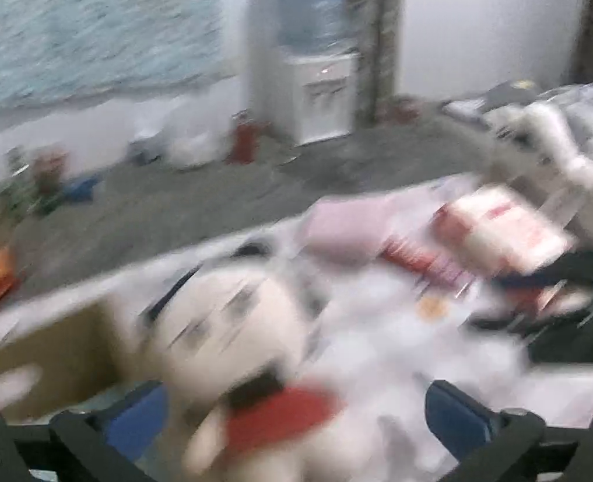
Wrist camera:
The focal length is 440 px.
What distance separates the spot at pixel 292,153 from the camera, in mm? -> 1704
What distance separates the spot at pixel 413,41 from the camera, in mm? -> 1852
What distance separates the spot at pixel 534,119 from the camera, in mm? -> 582
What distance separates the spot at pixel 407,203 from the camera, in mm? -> 600
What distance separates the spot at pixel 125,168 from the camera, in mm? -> 1634
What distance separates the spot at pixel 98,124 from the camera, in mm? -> 1530
